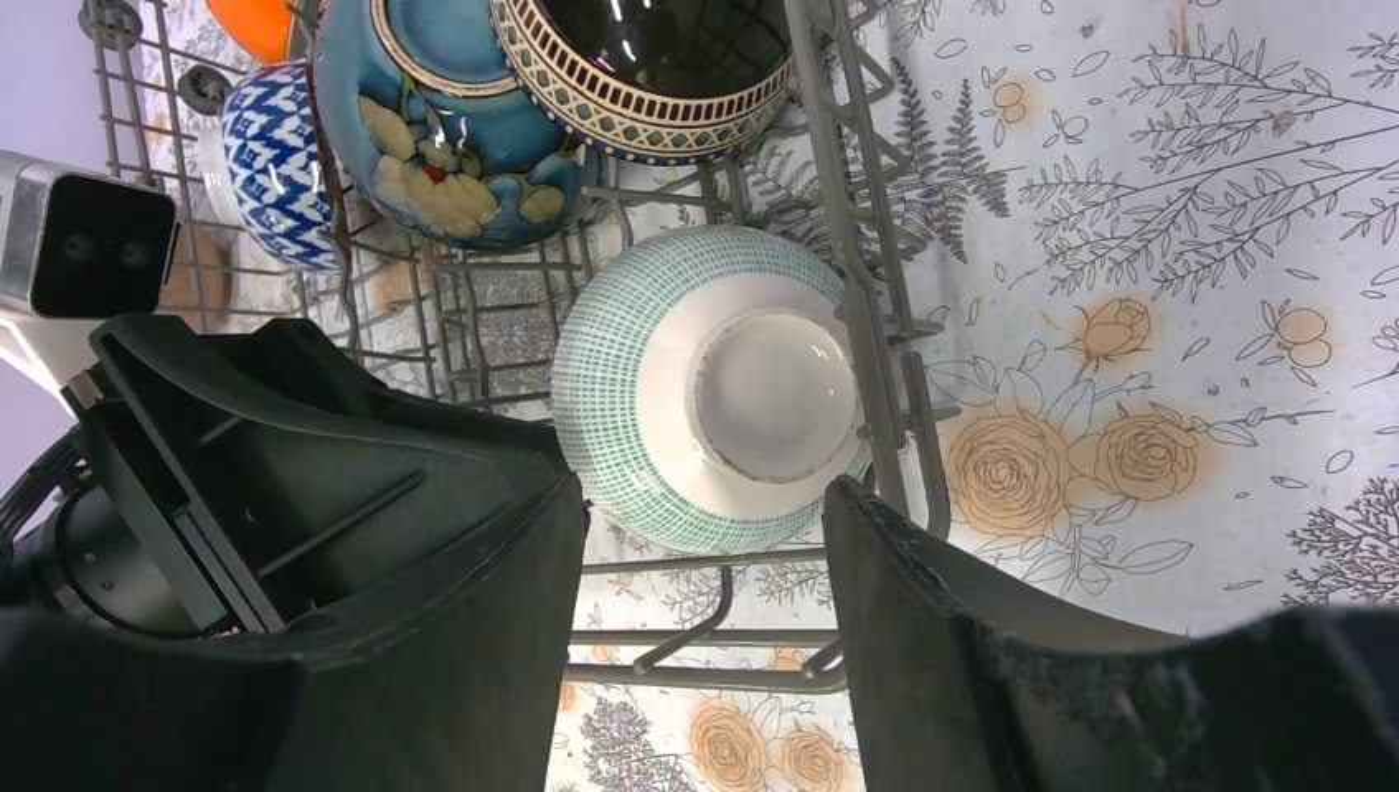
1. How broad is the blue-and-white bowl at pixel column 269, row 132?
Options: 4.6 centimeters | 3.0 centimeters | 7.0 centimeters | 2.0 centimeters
4.6 centimeters
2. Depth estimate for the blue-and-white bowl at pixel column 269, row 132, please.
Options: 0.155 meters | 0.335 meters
0.335 meters
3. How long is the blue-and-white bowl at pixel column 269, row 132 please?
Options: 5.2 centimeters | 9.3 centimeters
9.3 centimeters
